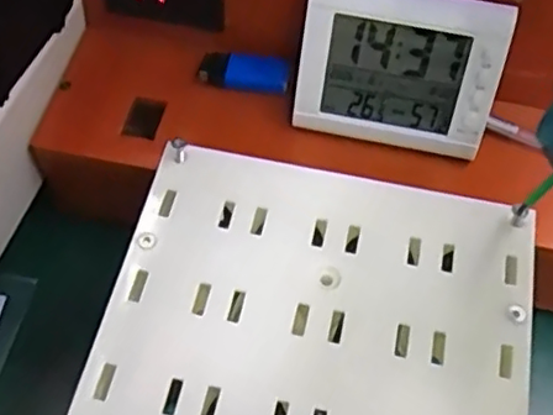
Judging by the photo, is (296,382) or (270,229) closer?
(296,382)

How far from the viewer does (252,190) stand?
0.338 meters

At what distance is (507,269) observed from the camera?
0.317 m

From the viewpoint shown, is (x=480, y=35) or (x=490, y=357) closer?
(x=490, y=357)

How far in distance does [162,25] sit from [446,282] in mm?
267

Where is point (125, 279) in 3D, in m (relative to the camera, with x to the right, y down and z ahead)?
(-0.064, 0.031, 0.313)

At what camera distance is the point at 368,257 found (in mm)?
321

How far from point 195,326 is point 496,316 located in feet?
0.414

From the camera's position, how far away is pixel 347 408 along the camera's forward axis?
286mm

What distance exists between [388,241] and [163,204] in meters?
0.103

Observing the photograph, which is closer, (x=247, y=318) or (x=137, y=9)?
(x=247, y=318)

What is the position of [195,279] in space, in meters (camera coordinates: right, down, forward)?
(-0.035, 0.031, 0.314)

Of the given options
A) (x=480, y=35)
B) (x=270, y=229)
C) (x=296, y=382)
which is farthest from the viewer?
(x=480, y=35)

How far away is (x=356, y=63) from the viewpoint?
0.415 metres

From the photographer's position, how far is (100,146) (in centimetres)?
45.0

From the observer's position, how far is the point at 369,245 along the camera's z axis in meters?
0.324

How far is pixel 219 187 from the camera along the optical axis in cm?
33.9

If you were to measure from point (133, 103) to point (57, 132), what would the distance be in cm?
5.0

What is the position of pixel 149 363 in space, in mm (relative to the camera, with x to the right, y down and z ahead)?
(-51, 62, 293)

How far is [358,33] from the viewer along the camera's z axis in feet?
1.333

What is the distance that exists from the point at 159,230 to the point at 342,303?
3.43 inches

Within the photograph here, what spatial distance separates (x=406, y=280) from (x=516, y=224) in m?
0.059

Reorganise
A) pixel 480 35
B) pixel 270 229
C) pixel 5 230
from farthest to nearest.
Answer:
pixel 5 230 → pixel 480 35 → pixel 270 229
